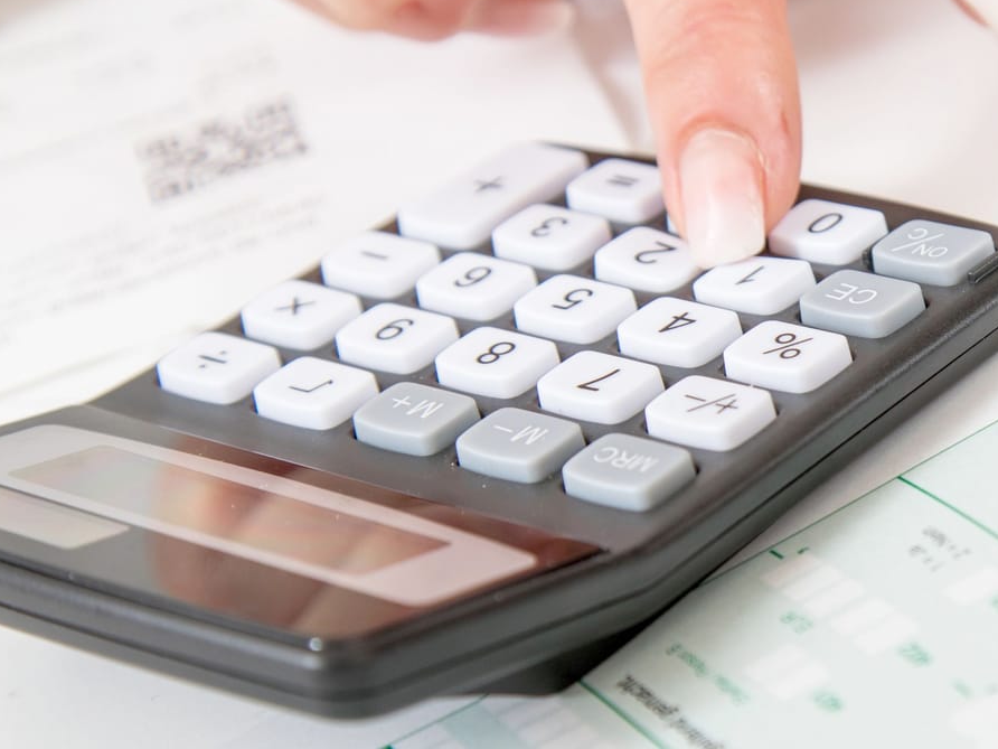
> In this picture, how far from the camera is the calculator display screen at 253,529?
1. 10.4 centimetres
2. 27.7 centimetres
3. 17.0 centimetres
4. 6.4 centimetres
2.
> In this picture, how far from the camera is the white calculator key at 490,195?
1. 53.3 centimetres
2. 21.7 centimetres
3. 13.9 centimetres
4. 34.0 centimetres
4.
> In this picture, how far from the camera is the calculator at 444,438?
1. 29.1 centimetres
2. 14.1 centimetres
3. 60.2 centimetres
1.
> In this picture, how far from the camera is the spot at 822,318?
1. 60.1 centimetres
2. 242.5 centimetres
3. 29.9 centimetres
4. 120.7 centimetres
3.
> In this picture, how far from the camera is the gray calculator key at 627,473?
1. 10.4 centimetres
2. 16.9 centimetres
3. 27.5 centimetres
3.
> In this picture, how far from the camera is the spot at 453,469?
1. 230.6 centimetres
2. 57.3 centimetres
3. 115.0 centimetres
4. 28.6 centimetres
4.
